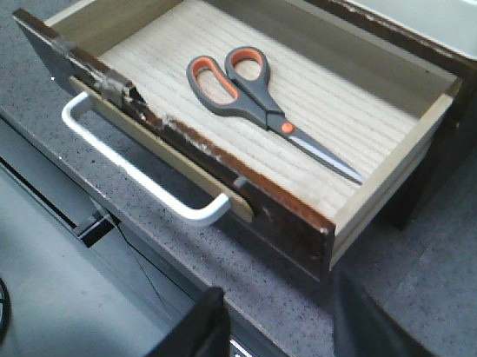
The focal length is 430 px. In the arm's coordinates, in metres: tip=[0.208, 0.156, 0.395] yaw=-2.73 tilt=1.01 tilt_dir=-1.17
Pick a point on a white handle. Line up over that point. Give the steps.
White handle: at (80, 104)
Going straight down, the gripper lands: below the picture
Gap right in the picture ≈ -0.159 m
Gap up in the picture ≈ 0.223 m
Picture right, in the arm's axes = (cos(yaw), sin(yaw)) = (cos(-2.73), sin(-2.73)) = (-0.916, -0.400)
Picture up, in the arm's axes = (-sin(yaw), cos(yaw)) = (0.400, -0.916)
Move = gap right × picture right + gap up × picture up = -0.159 × (-0.916, -0.400) + 0.223 × (0.400, -0.916) = (0.235, -0.141) m
Target = tip + move = (0.208, 0.156) + (0.235, -0.141) = (0.443, 0.015) m
Length of the move = √(0.235² + (-0.141)²) = 0.274 m
Lined up before moving (within 0.02 m)? 0.274 ≥ 0.02, so no
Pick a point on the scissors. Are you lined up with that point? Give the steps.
Scissors: at (254, 103)
Going straight down, the gripper lands: below the picture
Gap right in the picture ≈ -0.022 m
Gap up in the picture ≈ 0.244 m
Picture right, in the arm's axes = (cos(yaw), sin(yaw)) = (cos(-2.73), sin(-2.73)) = (-0.916, -0.400)
Picture up, in the arm's axes = (-sin(yaw), cos(yaw)) = (0.400, -0.916)
Move = gap right × picture right + gap up × picture up = -0.022 × (-0.916, -0.400) + 0.244 × (0.400, -0.916) = (0.118, -0.215) m
Target = tip + move = (0.208, 0.156) + (0.118, -0.215) = (0.326, -0.059) m
Length of the move = √(0.118² + (-0.215)²) = 0.245 m
Lined up (within 0.02 m)? 0.245 ≥ 0.02, so no
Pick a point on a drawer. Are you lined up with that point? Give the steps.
Drawer: at (374, 102)
Going straight down, the gripper lands: below the picture
Gap right in the picture ≈ 0.083 m
Gap up in the picture ≈ 0.251 m
Picture right, in the arm's axes = (cos(yaw), sin(yaw)) = (cos(-2.73), sin(-2.73)) = (-0.916, -0.400)
Picture up, in the arm's axes = (-sin(yaw), cos(yaw)) = (0.400, -0.916)
Move = gap right × picture right + gap up × picture up = 0.083 × (-0.916, -0.400) + 0.251 × (0.400, -0.916) = (0.024, -0.263) m
Target = tip + move = (0.208, 0.156) + (0.024, -0.263) = (0.232, -0.107) m
Length of the move = √(0.024² + (-0.263)²) = 0.264 m
Lined up (within 0.02 m)? 0.264 ≥ 0.02, so no
